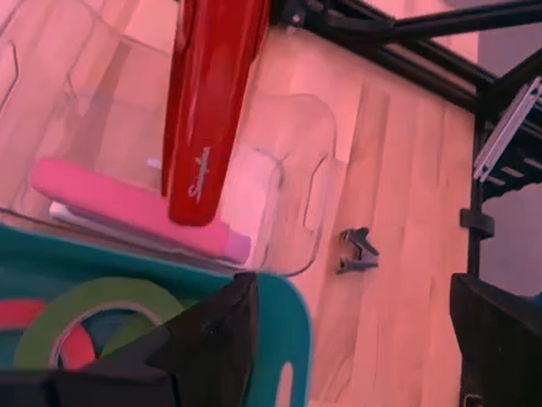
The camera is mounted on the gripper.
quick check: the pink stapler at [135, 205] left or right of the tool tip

left

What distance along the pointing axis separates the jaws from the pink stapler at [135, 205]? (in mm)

189 millimeters

